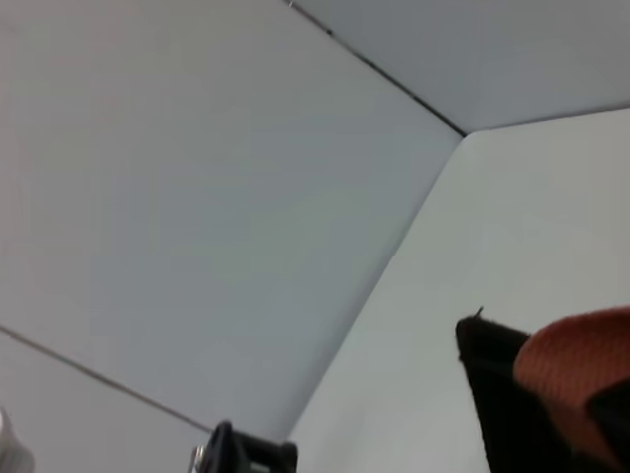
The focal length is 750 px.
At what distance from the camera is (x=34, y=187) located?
68.2cm

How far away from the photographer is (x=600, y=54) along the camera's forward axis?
1.810 ft

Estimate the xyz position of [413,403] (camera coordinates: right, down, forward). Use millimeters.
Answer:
(83, 140, 631)

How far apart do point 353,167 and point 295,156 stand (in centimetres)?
6.6

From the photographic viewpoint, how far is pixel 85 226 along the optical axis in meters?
0.699

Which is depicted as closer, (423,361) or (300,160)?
(423,361)

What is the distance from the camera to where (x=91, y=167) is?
697 millimetres

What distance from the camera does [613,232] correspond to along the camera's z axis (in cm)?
53.3

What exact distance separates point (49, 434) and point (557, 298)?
1.535ft

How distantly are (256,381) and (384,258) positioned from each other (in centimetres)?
18.8

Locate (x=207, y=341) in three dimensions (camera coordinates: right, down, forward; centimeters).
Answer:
(-10.6, 10.4, 75.1)

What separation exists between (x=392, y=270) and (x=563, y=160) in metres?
0.230

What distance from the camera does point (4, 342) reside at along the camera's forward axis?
68.4 centimetres

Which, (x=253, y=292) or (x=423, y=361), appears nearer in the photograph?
(x=423, y=361)

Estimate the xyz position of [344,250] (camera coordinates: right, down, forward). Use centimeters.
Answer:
(3.2, 1.5, 79.7)

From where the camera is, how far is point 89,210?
0.699m

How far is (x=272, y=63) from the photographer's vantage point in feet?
2.432

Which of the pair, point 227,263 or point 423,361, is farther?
point 227,263

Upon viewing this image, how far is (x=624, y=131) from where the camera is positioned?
588mm

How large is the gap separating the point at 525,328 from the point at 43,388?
432 millimetres

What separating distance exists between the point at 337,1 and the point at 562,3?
232 millimetres
